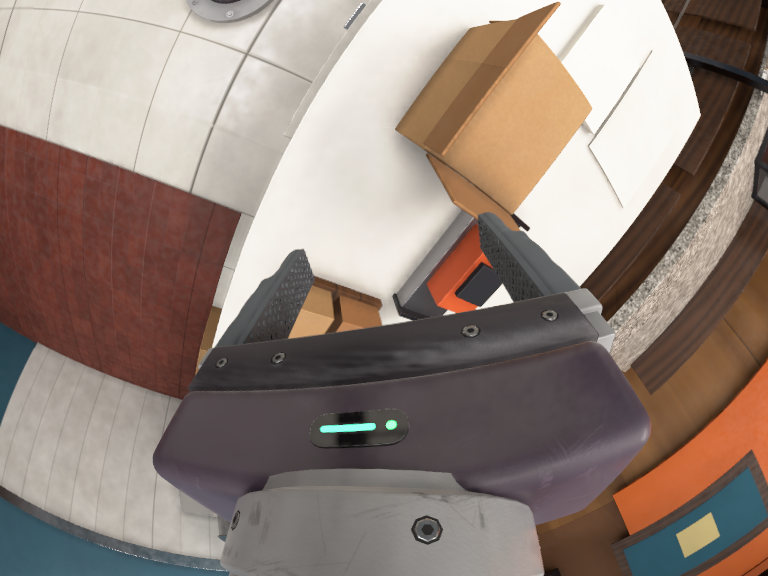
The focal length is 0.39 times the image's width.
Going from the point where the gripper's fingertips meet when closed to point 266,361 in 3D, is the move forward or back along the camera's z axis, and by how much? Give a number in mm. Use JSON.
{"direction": "back", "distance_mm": 109}

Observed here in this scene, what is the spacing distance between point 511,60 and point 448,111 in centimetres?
9.0

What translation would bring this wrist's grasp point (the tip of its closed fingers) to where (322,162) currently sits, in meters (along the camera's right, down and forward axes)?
(-0.094, -0.155, 0.209)

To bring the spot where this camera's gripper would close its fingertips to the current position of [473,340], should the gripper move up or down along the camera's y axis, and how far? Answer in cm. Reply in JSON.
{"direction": "down", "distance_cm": 3.8}

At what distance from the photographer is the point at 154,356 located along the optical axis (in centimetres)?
151.1

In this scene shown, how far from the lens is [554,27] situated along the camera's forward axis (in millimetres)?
289

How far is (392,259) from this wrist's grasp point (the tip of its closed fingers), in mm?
348

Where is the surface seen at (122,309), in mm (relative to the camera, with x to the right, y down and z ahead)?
(-1511, 124, 1237)

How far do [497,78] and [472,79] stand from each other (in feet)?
0.218

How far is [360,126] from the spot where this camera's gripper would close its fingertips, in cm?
27.6

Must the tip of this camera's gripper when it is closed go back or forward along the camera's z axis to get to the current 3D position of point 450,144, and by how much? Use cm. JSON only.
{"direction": "forward", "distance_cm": 2.7}

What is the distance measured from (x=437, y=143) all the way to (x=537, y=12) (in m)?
0.173

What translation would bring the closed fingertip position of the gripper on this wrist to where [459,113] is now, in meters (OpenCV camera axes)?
(0.060, -0.126, 0.036)

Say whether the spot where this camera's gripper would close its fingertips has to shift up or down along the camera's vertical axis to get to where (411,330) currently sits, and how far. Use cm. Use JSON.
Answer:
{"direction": "down", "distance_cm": 3.6}

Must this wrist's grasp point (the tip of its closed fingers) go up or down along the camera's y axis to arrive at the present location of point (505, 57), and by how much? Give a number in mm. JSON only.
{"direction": "up", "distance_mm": 169}

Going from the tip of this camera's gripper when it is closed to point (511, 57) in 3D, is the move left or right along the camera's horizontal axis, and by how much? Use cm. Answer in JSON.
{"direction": "right", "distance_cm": 9.7}

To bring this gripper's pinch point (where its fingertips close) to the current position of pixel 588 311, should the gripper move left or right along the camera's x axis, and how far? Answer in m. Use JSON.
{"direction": "right", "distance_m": 0.058}

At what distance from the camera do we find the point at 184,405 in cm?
6.3

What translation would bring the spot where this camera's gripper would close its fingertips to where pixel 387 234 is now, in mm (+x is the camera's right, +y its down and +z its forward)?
(1, -65, 311)

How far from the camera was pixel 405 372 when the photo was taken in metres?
0.062
